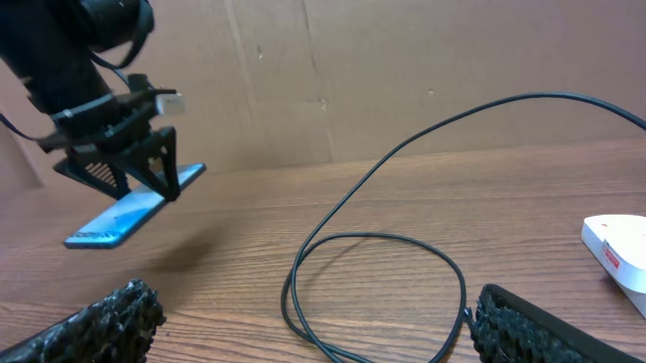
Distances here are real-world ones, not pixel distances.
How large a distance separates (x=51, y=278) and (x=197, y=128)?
36.4cm

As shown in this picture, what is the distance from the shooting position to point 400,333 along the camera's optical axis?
0.284 metres

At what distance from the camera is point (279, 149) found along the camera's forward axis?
672 mm

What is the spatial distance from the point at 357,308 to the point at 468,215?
0.639 ft

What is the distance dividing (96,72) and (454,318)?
39.4 centimetres

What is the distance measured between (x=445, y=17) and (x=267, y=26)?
0.295 m

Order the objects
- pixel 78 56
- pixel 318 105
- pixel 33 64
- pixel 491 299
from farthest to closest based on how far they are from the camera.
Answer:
pixel 318 105 → pixel 78 56 → pixel 33 64 → pixel 491 299

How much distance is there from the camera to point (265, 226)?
48.6 centimetres

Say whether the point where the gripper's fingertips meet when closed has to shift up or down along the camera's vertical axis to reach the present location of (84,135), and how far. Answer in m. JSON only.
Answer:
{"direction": "up", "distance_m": 0.075}

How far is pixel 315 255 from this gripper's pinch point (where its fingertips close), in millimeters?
312

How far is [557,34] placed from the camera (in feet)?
1.560

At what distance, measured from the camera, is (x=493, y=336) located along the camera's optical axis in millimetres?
87

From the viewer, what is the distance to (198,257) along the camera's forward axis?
17.65 inches

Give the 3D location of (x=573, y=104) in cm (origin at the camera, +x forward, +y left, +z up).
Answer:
(51.2, -40.0, 11.9)

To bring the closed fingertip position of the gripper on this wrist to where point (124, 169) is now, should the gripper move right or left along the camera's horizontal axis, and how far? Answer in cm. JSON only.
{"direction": "left", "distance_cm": 18.2}

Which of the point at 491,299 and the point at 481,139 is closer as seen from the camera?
the point at 491,299

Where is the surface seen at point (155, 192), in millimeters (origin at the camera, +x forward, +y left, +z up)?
(337, 170, -13)

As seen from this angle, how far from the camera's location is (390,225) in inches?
16.82

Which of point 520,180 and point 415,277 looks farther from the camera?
point 520,180

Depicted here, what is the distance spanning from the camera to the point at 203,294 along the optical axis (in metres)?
0.378

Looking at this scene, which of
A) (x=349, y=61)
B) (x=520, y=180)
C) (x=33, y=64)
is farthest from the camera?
(x=349, y=61)

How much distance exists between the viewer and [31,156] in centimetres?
86.7

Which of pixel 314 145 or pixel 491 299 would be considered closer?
pixel 491 299

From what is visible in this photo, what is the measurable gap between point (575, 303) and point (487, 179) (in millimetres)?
229

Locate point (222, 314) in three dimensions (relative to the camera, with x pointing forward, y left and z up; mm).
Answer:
(345, 103, -142)

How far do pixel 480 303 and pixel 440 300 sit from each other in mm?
236

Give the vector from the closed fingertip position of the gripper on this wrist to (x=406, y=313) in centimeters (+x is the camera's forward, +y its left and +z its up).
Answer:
(20.6, -8.0, -8.8)
